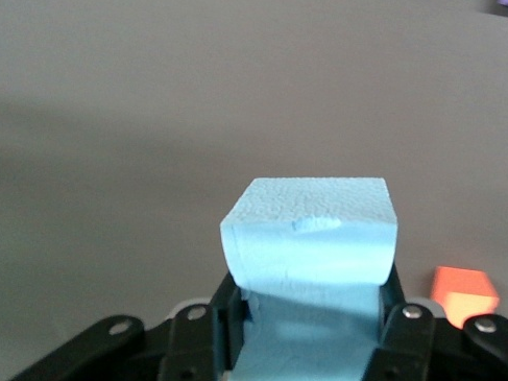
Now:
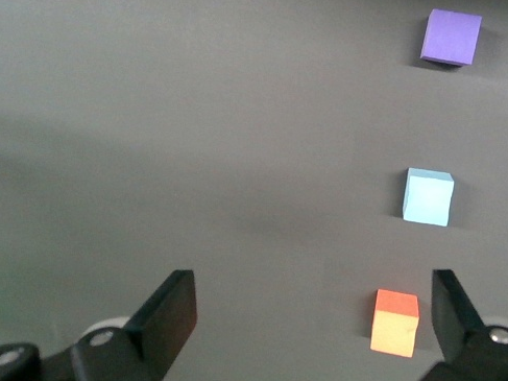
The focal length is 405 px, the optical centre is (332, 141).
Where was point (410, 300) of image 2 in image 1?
[477, 277]
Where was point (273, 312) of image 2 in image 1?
hidden
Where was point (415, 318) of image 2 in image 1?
[486, 298]
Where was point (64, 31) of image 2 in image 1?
out of view
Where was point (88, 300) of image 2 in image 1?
[97, 296]
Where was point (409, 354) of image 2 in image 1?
hidden
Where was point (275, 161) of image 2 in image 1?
[323, 128]
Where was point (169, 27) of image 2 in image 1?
out of view
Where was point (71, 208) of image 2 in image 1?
[69, 192]
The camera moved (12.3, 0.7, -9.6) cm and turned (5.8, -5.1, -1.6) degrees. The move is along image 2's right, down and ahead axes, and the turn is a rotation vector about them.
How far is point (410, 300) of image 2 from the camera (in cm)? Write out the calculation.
Match in image 1: (477, 277)
Lens distortion: small
With the camera's turn undone = (477, 277) rotated by (-5.8, 5.1, 1.6) degrees = (522, 336)
Disparity in x = 522 - 410 = 112 px
Pixels from centre = 522 - 332 = 190 px
Depth = (focal length × move right - pixels from centre × move ahead) / disparity = (405 × 12.3 - 190 × (-9.6)) / 112 = (4981.5 - (-1824)) / 112 = 6805.5 / 112 = 60.8 cm
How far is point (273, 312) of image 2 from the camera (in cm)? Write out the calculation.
Match in image 1: hidden, so can't triangulate
Depth by eye ≈ 65.8 cm
